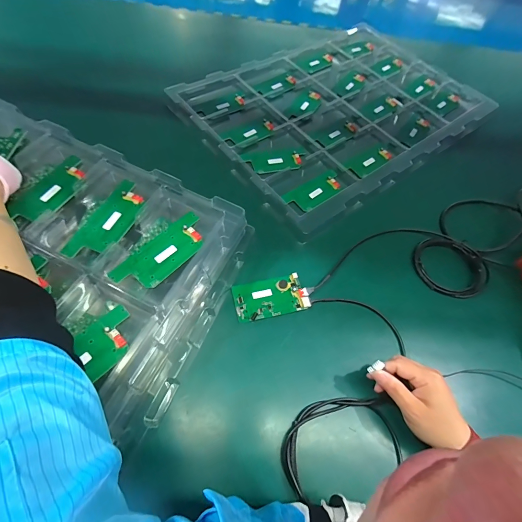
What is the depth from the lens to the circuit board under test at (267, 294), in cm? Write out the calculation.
Opposite edges: (234, 306), (307, 290)
True size parallel to the image plane ~ 11.5 cm
Size in the image = sqrt((307 - 234)**2 + (306 - 290)**2) = 75 px
Focal length ~ 300 px
Depth = focal length * true size / size in the image = 300 * 11.5 / 75 = 46.0 cm
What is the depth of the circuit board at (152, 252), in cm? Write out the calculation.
Opposite edges: (115, 283), (197, 216)
True size parallel to the image plane ~ 14.1 cm
Size in the image = sqrt((197 - 115)**2 + (283 - 216)**2) = 106 px
Depth = focal length * true size / size in the image = 300 * 14.1 / 106 = 39.9 cm
